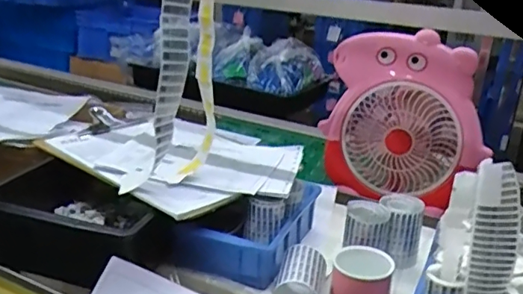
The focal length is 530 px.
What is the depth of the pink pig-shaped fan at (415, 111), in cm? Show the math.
Opposite edges: (430, 29), (430, 216)
Real size ≈ 29.7 cm
Apparent size = 216 - 29 = 187 px
Depth = focal length × real size / apparent size = 530 × 29.7 / 187 = 84.2 cm
